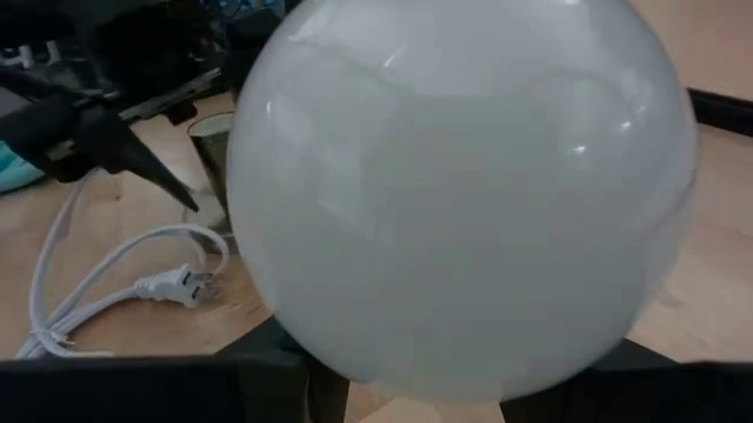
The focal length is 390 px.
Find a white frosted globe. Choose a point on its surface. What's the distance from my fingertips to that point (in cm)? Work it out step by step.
Where the fingertips would meet: pixel (418, 281), depth: about 10.9 cm
White frosted globe: pixel (461, 156), depth: about 5.0 cm
Forward = object depth - fingertip depth = 5.0 - 10.9 = -5.9 cm
Right of the fingertips: about 0.0 cm
Down from the fingertips: about -2.6 cm
Straight-line distance = sqrt(forward^2 + right^2 + down^2) = sqrt((-5.9)^2 + 0.0^2 + (-2.6)^2) = 6.4 cm
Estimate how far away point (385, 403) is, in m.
0.176
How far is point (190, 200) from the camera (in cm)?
25.8
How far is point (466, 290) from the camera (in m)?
0.052
